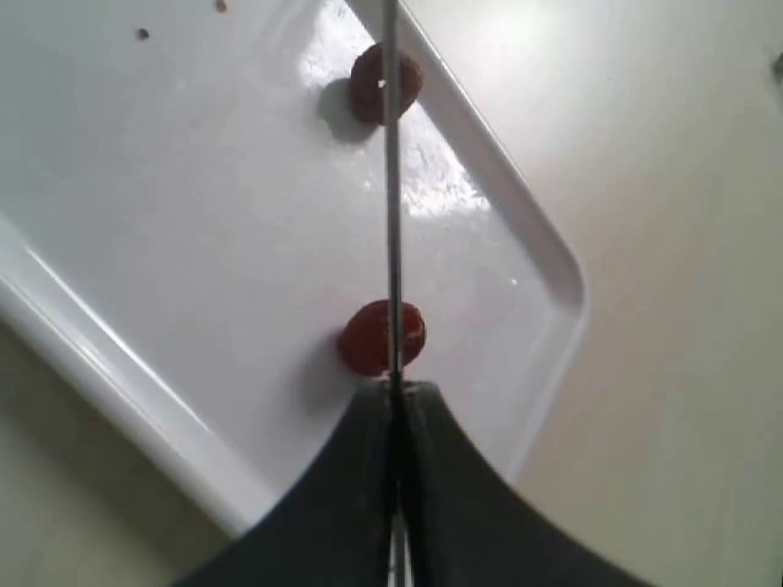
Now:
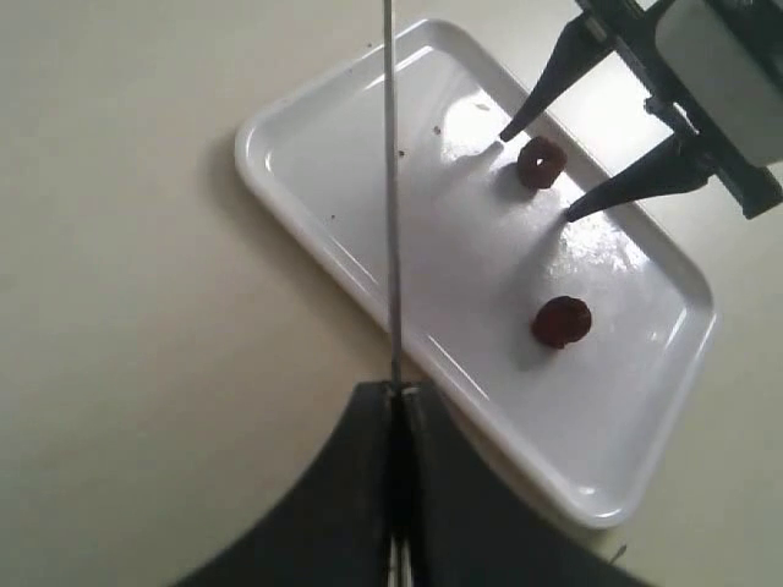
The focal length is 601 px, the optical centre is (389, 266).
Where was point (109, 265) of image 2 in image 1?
out of view
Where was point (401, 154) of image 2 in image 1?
[145, 37]
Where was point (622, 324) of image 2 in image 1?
[468, 330]
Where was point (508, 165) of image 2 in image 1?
[335, 82]
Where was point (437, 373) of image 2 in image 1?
[154, 443]
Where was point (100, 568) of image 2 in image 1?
out of view
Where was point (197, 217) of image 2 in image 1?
out of view
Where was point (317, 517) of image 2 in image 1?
on the gripper
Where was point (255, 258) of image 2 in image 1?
out of view
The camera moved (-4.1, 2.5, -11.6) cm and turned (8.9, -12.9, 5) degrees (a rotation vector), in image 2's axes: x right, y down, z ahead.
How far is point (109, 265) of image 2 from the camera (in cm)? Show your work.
Match in image 1: out of view, so can't triangulate
Depth ~ 24.0 cm
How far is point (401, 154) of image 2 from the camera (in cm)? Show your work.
Match in image 1: (145, 37)
Lens distortion: small
Corrected for the turn = (145, 37) rotated by (-8.9, 12.9, -5) degrees = (285, 164)
Shift in x = 285 - 401 = -116 px
Pixels from centre = 285 - 389 = -104 px
Depth = (focal length * move right - pixels from centre * move ahead) / shift = (601 * (-4.1) - (-104) * (-11.6)) / (-116) = (-2464.1 - 1206.4) / (-116) = -3670.5 / (-116) = 31.6 cm
